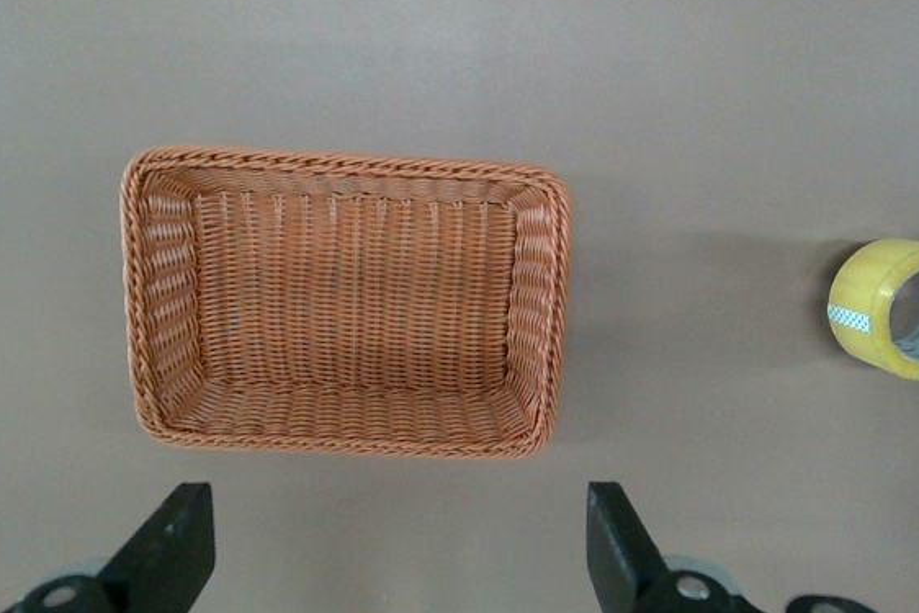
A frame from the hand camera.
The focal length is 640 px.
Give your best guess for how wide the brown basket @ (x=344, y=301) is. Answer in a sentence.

Measured across, the brown basket @ (x=344, y=301) comes to 9.2 in.

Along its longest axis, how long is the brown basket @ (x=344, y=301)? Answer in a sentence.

The estimate for the length of the brown basket @ (x=344, y=301) is 13.3 in.

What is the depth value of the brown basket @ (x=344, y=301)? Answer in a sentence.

From the lens, the brown basket @ (x=344, y=301) is about 21.5 in away.

